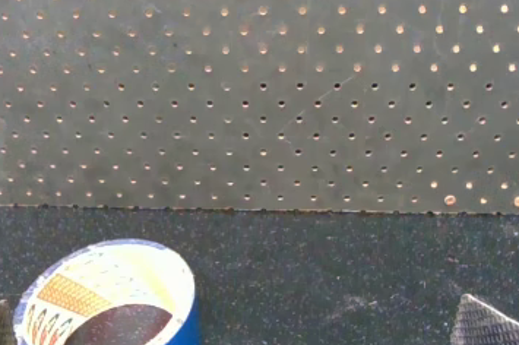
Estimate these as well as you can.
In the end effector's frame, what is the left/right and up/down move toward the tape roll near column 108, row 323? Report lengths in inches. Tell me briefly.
You'd move 3.1 inches to the left and 6.1 inches down.

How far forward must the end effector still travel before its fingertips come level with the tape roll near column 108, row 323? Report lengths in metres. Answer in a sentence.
Projected onto the approach axis, the distance from the fingertips to the tape roll near column 108, row 323 comes to 0.135 metres.

